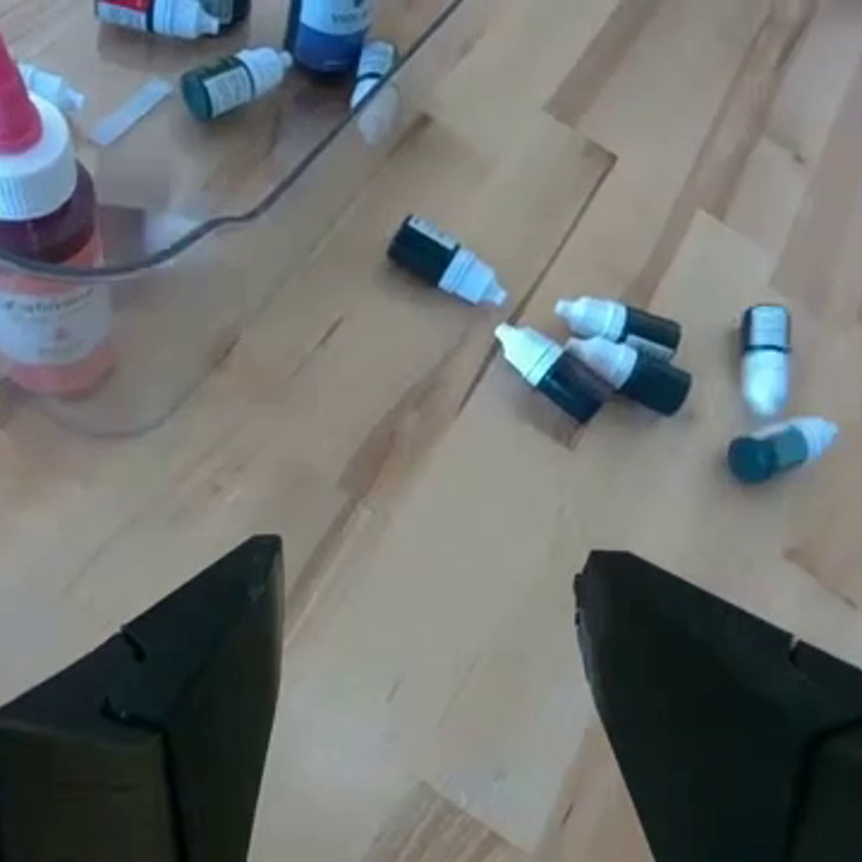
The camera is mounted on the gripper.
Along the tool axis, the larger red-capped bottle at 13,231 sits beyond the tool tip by 90 millimeters.
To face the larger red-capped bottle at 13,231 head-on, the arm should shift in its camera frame up.
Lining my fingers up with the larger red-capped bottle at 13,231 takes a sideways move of 94 millimeters to the left.
